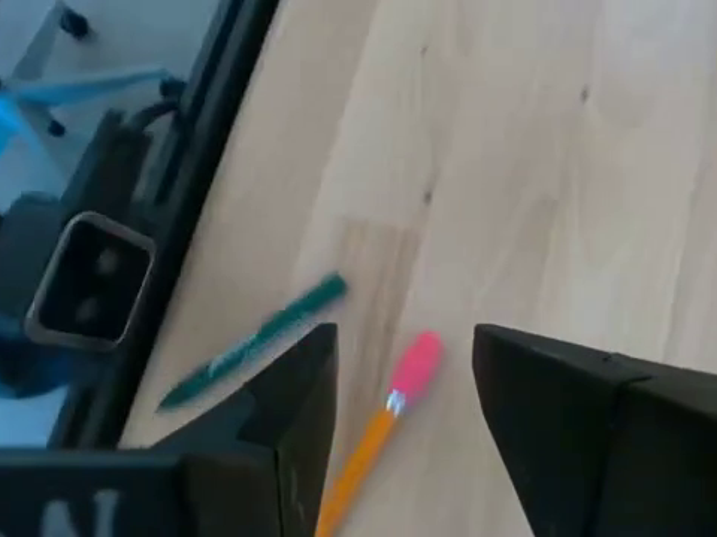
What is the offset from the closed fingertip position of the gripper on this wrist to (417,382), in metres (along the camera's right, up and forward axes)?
(0.010, -0.024, 0.068)

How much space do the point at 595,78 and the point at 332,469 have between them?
0.185 metres

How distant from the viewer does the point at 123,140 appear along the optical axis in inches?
7.41

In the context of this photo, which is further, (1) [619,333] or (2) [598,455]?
(1) [619,333]

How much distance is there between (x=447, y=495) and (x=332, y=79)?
0.177 metres

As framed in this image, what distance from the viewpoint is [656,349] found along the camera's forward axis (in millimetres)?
167

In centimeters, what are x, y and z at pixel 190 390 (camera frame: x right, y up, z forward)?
(-6.6, -4.8, 19.2)

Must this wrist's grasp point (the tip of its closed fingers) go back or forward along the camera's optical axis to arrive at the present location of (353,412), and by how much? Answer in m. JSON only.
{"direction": "forward", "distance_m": 0.072}

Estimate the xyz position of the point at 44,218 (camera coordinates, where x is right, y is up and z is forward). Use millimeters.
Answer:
(-103, 16, 159)

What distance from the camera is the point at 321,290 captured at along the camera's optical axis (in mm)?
191

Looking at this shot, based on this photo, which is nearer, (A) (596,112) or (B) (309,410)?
(B) (309,410)

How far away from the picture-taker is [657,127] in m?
0.185

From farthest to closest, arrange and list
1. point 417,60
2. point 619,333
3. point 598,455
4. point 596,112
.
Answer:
point 417,60
point 596,112
point 619,333
point 598,455

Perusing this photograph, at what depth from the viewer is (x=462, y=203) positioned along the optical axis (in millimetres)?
193

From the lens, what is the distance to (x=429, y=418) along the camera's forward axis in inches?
6.90

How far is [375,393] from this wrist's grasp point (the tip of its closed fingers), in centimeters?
7.7

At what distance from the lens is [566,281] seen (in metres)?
0.178

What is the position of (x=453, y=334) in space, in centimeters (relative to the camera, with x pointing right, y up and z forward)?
(3.5, -2.5, 18.1)

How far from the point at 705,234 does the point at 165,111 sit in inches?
8.81

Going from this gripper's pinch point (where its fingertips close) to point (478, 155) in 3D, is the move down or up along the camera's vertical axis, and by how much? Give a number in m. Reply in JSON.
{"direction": "up", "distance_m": 0.064}

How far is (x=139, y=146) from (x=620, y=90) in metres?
0.195

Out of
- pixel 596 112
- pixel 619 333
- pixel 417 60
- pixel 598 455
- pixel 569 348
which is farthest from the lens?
pixel 417 60

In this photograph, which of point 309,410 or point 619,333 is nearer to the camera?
point 309,410

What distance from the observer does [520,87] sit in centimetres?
20.0

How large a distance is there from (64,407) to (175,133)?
0.126 metres

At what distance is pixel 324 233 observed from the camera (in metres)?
0.201

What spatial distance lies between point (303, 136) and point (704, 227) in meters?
0.161
